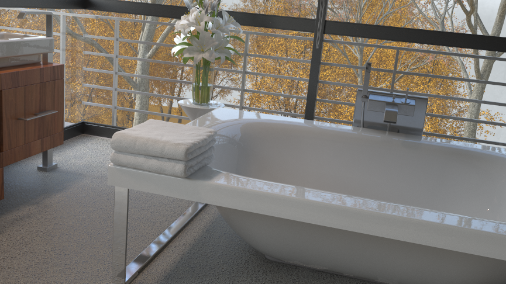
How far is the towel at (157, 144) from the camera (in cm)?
203.7
